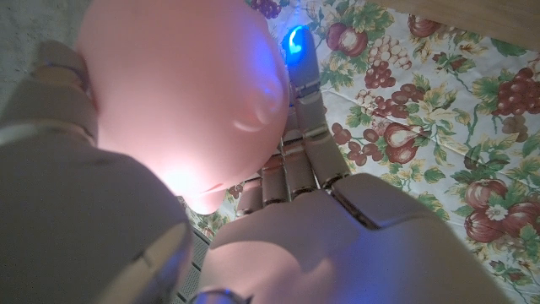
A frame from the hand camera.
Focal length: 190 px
**Question:** Tell me the distance between the camera and the surface at (468, 40). Report lengths in centimetres.
**Answer:** approximately 37.2 centimeters

**Question:** The surface at (450, 24) or the surface at (279, 37), farther from camera?
**Answer:** the surface at (279, 37)

**Question:** Can you estimate how far the surface at (357, 73) is from the surface at (323, 61)? Report lengths in centimetres.
**Answer:** approximately 8.7 centimeters

